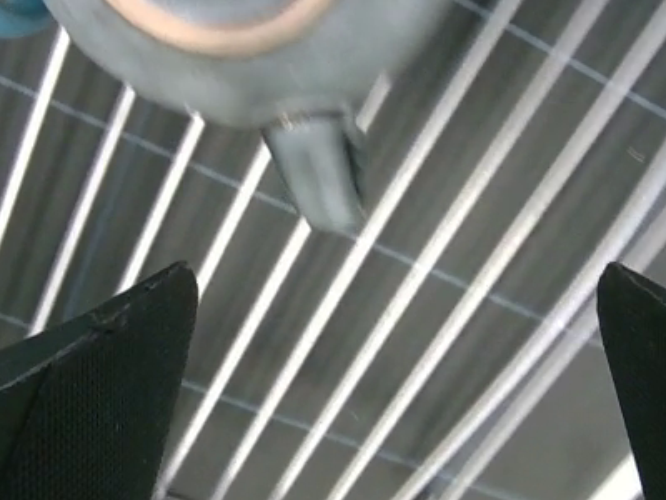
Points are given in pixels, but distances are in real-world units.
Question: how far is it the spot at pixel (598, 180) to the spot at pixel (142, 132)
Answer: approximately 19.0 centimeters

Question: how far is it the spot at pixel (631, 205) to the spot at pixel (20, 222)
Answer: approximately 26.4 centimeters

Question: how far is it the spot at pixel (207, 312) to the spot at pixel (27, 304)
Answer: approximately 8.0 centimeters

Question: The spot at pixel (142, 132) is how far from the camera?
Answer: approximately 27.0 centimeters

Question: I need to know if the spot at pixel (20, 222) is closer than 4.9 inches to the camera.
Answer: nope

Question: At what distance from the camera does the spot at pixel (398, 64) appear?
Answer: approximately 13.2 centimeters

